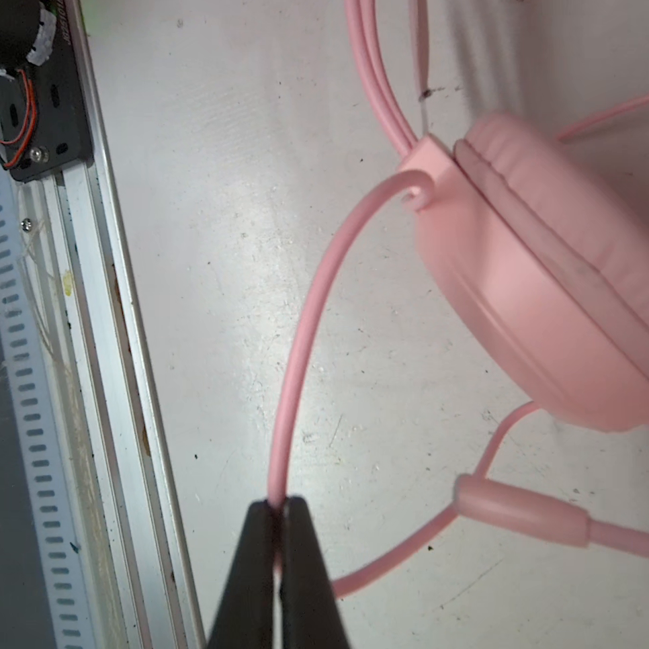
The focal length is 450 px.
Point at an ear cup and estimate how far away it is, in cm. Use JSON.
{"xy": [580, 230], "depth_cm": 11.3}
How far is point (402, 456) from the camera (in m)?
0.255
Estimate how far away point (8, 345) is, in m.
0.351
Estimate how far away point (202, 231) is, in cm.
29.4
